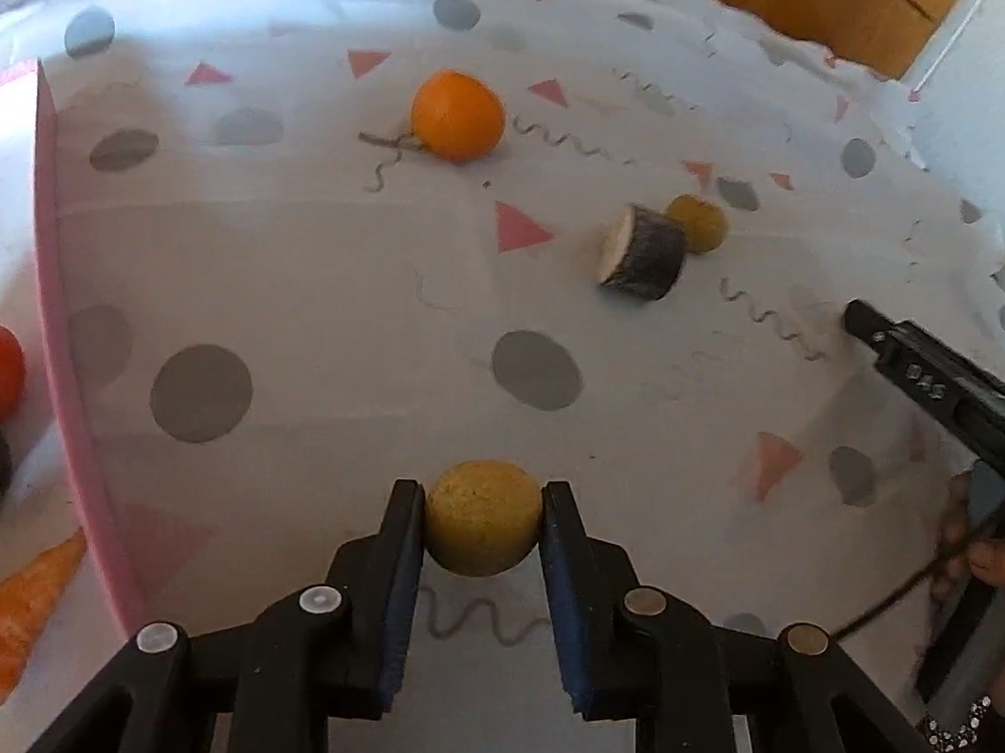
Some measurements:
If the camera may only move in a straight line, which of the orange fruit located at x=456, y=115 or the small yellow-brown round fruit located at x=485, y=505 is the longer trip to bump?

the orange fruit

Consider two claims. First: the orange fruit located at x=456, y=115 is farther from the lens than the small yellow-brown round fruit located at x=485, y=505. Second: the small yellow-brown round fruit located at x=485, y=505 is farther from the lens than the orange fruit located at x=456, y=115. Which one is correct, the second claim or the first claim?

the first claim

